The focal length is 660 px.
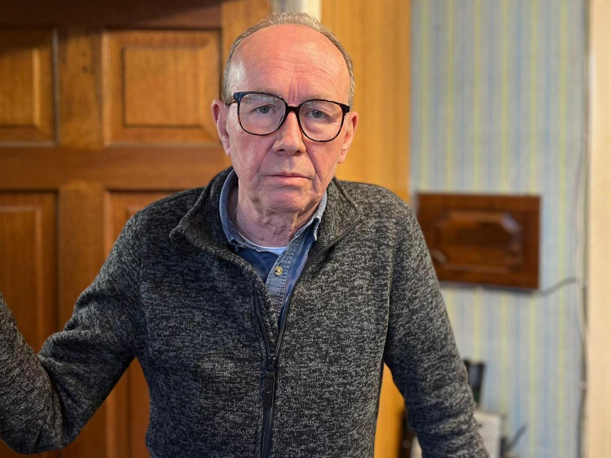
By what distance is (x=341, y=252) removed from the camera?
1120mm

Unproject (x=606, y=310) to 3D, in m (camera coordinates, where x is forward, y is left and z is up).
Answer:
(2.01, -0.94, -0.26)

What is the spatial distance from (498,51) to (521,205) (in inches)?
19.9

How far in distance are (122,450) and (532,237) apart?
1.37 meters

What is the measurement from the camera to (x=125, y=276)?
1.10 meters

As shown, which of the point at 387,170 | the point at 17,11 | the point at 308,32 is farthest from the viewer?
the point at 387,170

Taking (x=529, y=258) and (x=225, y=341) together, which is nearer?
(x=225, y=341)

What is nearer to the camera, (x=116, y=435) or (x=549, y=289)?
(x=116, y=435)

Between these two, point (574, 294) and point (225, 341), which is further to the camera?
point (574, 294)

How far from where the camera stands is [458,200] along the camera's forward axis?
7.21 feet

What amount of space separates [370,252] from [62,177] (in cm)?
94

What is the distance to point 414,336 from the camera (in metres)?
1.15

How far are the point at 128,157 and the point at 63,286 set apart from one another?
368 millimetres

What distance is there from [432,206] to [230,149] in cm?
130

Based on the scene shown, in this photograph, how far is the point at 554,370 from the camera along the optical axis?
2.09m

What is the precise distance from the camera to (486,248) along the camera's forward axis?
7.11ft

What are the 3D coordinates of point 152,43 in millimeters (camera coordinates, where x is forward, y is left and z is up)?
(1687, 386, 468)

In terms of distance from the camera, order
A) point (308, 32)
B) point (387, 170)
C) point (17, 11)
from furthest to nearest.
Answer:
point (387, 170) > point (17, 11) > point (308, 32)

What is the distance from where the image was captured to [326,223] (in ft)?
3.66

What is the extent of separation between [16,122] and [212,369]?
996mm

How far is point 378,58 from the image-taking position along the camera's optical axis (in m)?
1.95

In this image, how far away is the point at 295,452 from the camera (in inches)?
42.2

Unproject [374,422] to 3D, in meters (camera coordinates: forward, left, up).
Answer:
(1.19, -0.13, -0.35)
